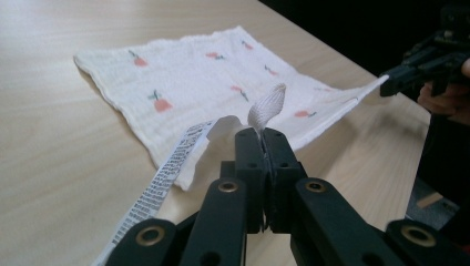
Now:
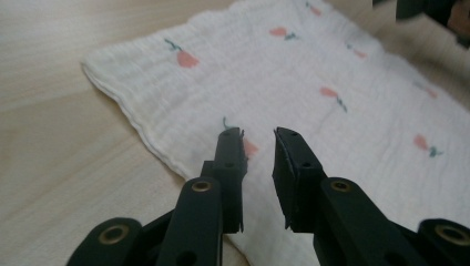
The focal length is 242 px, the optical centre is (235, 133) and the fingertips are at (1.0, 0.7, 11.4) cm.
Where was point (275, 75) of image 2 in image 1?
[200, 76]
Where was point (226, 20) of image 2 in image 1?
[174, 45]
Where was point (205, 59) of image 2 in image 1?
[153, 63]
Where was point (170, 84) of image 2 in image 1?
[125, 72]
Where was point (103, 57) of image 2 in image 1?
[87, 54]
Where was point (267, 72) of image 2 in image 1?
[195, 74]
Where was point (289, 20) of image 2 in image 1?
[224, 50]
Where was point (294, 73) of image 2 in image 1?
[215, 77]
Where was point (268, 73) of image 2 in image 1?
[196, 75]
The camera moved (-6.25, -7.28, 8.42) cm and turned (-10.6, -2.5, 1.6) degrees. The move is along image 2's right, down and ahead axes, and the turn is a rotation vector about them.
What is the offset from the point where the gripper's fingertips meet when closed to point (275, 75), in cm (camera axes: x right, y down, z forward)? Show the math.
Same point in image 1: (200, 76)
Lens distortion: small
With the camera's turn undone = (200, 76) rotated by (10.6, 2.5, -1.6) degrees = (207, 27)
Parallax in x = 207 − 275 = -68 px
Pixels from centre = 207 − 235 = -28 px
Depth = (focal length × move right − pixels from centre × move ahead) / parallax = (242 × (-6.25) − (-28) × 8.42) / (-68) = (-1512.5 − (-235.76)) / (-68) = -1276.74 / (-68) = 18.8 cm
Right of the camera = (x − centre x) × depth / focal length = (275 − 235) × 18.8 / 242 = 3.1 cm
Down from the camera = (y − centre y) × depth / focal length = (75 − 133) × 18.8 / 242 = -4.5 cm
From the fingertips = (right, down, depth) − fingertips = (3.1, -4.5, 18.8) − (1.0, 0.7, 11.4) = (2.1, -5.2, 7.4) cm
Would the fingertips close on that exact spot? no
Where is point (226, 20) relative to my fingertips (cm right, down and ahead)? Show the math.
Same point in image 1: (174, 45)
Lens distortion: small
With the camera's turn undone = (174, 45) rotated by (10.6, 2.5, -1.6) degrees = (177, -7)
Parallax in x = 177 − 226 = -49 px
Pixels from centre = 177 − 235 = -58 px
Depth = (focal length × move right − pixels from centre × move ahead) / parallax = (242 × (-6.25) − (-58) × 8.42) / (-49) = (-1512.5 − (-488.36)) / (-49) = -1024.14 / (-49) = 20.9 cm
Right of the camera = (x − centre x) × depth / focal length = (226 − 235) × 20.9 / 242 = -0.8 cm
Down from the camera = (y − centre y) × depth / focal length = (20 − 133) × 20.9 / 242 = -9.8 cm
From the fingertips = (right, down, depth) − fingertips = (-0.8, -9.8, 20.9) − (1.0, 0.7, 11.4) = (-1.8, -10.5, 9.5) cm
Would the fingertips close on that exact spot? no
